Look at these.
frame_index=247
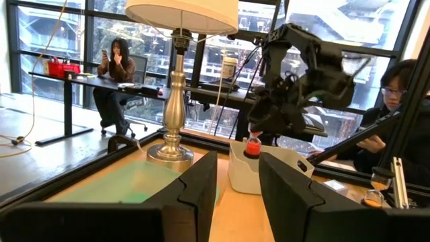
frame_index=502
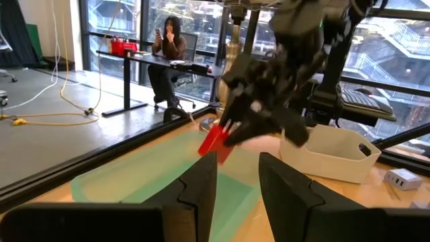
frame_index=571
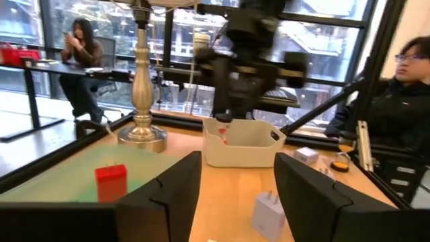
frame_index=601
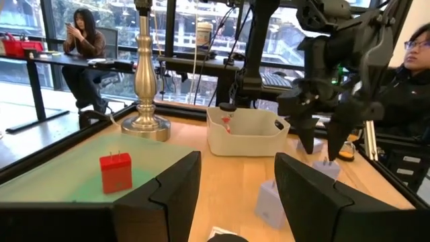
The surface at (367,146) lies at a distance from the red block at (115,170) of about 2 feet.
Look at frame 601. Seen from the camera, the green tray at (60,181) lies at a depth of 1 foot.
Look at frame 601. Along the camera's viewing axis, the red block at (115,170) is 1 foot out.
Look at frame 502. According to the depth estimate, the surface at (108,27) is 13 feet from the camera.
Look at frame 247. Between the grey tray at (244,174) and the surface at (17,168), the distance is 7 feet.
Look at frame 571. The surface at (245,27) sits 1 foot from the camera.
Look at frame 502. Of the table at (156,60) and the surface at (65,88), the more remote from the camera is the surface at (65,88).
